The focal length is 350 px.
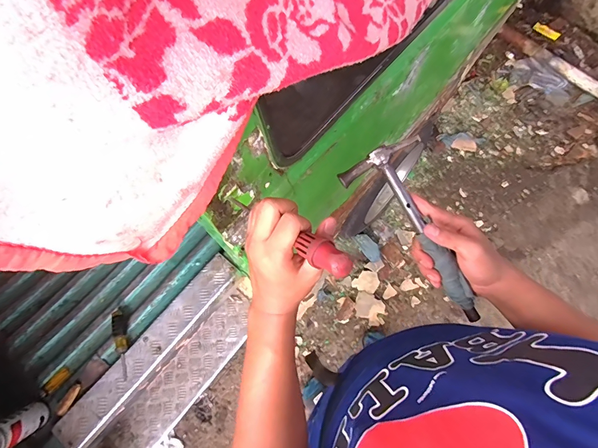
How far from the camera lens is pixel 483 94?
1.652 meters

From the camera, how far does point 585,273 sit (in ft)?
4.407

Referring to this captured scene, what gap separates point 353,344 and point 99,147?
121.7cm

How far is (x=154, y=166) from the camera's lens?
0.326 metres

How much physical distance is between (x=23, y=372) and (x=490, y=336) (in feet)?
3.480

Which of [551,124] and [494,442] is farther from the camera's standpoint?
[551,124]

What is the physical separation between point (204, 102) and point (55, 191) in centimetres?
15.8

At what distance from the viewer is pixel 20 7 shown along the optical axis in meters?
0.164

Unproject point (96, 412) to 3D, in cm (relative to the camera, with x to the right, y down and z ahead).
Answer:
(-49.2, 45.7, 85.4)

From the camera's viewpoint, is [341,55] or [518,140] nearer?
[341,55]

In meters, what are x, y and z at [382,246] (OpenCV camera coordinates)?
(0.339, 0.090, 1.433)

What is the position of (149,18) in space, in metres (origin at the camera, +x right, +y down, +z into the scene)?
(-0.092, -0.126, 0.216)

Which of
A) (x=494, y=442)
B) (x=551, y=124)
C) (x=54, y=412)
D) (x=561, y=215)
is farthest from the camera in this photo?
(x=551, y=124)

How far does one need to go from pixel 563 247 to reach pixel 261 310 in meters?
1.492

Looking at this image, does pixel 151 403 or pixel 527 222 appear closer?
pixel 151 403

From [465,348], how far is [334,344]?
1.028m

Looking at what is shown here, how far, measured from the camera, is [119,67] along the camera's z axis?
0.206 m

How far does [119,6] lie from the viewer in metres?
0.198

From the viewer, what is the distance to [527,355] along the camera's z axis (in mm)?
279

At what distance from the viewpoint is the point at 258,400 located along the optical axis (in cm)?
34.5

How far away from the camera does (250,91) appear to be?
10.46 inches

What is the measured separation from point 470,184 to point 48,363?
62.58 inches

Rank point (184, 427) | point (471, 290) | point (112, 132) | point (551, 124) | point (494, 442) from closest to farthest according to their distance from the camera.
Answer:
point (494, 442) → point (112, 132) → point (471, 290) → point (184, 427) → point (551, 124)
